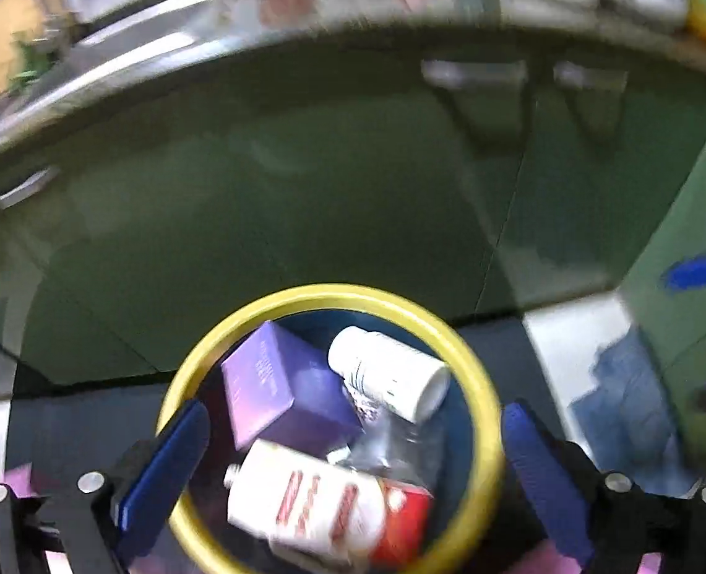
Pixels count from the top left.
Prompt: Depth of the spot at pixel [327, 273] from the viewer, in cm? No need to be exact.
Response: ~69 cm

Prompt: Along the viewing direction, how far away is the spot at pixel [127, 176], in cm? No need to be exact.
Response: ~44 cm

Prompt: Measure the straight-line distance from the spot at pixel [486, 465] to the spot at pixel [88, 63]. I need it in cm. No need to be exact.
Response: ~77 cm

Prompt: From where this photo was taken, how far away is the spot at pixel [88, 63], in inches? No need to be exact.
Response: ~18 in

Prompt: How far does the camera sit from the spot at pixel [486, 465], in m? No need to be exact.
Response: ~0.20 m

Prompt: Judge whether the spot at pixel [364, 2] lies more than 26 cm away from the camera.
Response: yep

